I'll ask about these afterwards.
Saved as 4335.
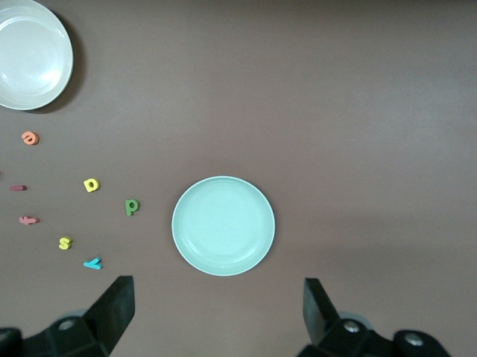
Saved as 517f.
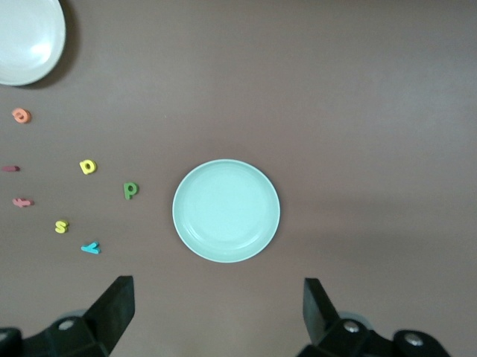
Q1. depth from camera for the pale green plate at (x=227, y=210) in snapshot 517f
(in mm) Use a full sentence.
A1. The estimated depth of the pale green plate at (x=227, y=210) in snapshot 517f from the camera is 552 mm.

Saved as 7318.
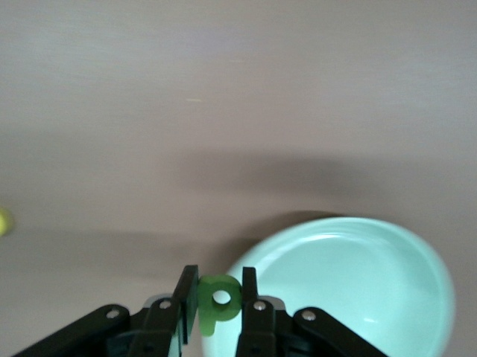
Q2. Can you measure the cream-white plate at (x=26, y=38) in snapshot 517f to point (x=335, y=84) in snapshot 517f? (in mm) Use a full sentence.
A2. Taking depth into account, the cream-white plate at (x=26, y=38) in snapshot 517f and point (x=335, y=84) in snapshot 517f are 557 mm apart.

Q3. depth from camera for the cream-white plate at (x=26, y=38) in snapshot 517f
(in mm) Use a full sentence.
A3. The distance between the camera and the cream-white plate at (x=26, y=38) in snapshot 517f comes out to 511 mm.

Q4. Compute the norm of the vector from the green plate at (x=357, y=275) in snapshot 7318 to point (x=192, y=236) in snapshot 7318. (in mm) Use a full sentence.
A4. The segment joining the green plate at (x=357, y=275) in snapshot 7318 and point (x=192, y=236) in snapshot 7318 has a length of 141 mm.

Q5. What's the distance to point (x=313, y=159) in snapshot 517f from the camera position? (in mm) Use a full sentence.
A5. The distance between the camera and point (x=313, y=159) in snapshot 517f comes out to 537 mm.

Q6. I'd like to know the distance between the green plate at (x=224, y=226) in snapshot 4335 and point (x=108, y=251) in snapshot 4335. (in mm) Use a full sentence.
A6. The actual distance between the green plate at (x=224, y=226) in snapshot 4335 and point (x=108, y=251) in snapshot 4335 is close to 249 mm.

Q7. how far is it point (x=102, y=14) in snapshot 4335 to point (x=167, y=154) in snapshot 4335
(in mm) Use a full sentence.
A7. From point (x=102, y=14) in snapshot 4335 to point (x=167, y=154) in snapshot 4335 it is 292 mm.

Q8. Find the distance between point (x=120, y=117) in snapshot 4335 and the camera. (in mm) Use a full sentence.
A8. The estimated depth of point (x=120, y=117) in snapshot 4335 from the camera is 562 mm.

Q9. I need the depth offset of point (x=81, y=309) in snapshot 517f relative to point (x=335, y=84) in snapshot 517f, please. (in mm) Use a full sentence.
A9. Point (x=81, y=309) in snapshot 517f is more remote from the camera than point (x=335, y=84) in snapshot 517f by 90 mm.

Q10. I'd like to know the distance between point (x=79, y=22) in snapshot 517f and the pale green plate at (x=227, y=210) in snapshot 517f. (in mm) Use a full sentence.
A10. As the crow flies, point (x=79, y=22) in snapshot 517f to the pale green plate at (x=227, y=210) in snapshot 517f is 429 mm.

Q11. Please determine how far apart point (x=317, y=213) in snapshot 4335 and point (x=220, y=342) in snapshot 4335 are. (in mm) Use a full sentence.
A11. Point (x=220, y=342) in snapshot 4335 lies at a distance from point (x=317, y=213) in snapshot 4335 of about 345 mm.

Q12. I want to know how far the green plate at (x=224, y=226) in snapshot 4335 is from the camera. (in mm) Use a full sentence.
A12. From the lens, the green plate at (x=224, y=226) in snapshot 4335 is about 574 mm away.

